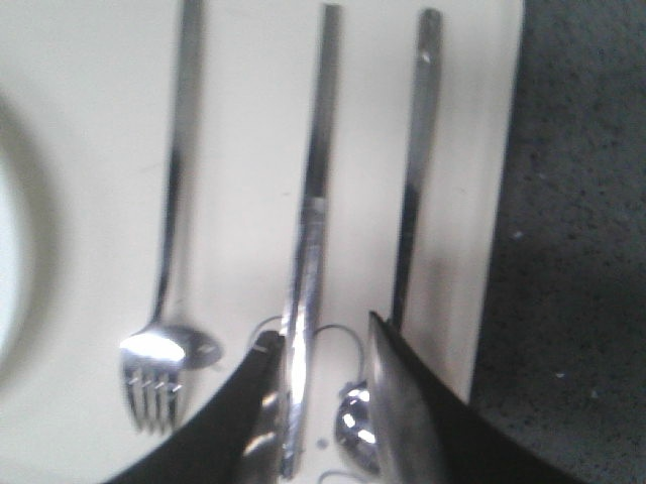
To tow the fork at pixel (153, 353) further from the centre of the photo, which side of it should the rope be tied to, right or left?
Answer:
left
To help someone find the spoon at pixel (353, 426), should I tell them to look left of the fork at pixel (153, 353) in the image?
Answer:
no
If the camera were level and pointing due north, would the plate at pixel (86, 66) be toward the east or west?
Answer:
west
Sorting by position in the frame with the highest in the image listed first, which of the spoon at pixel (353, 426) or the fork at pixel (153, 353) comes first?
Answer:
the fork
